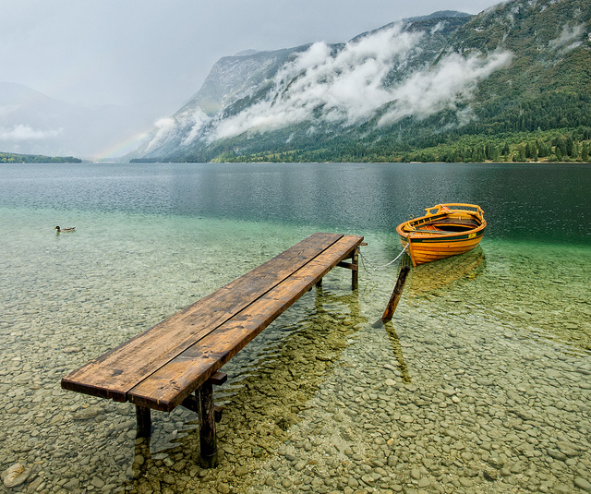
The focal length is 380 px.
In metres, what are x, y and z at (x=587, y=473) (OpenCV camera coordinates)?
(4.61, 3.57, 5.93)

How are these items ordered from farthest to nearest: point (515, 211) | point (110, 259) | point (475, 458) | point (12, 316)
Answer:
1. point (515, 211)
2. point (110, 259)
3. point (12, 316)
4. point (475, 458)

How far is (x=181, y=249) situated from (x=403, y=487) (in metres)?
19.6

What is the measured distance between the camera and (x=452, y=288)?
1559cm

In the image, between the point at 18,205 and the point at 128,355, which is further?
the point at 18,205

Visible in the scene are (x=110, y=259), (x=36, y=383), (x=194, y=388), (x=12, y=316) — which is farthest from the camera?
(x=110, y=259)

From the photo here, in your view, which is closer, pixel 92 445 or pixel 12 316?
pixel 92 445

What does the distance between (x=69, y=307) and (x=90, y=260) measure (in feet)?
25.1

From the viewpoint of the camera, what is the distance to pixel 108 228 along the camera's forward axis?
30.8m

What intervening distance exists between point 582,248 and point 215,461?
2698 cm

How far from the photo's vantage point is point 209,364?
5.50 metres

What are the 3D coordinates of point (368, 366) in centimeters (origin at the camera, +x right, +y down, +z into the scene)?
(179, 290, 915)

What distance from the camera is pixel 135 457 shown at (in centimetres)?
615

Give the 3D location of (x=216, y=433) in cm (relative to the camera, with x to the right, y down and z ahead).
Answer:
(-139, 329, 662)

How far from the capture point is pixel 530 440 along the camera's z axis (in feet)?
21.7

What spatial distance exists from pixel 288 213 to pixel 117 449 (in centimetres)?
3544

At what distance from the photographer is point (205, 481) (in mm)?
5688

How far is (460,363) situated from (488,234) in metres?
23.2

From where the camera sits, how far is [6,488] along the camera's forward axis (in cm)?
555

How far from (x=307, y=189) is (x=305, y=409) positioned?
210 ft

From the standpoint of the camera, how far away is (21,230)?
29766 millimetres

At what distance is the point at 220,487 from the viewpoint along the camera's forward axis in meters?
5.59

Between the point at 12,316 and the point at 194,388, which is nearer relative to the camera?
the point at 194,388
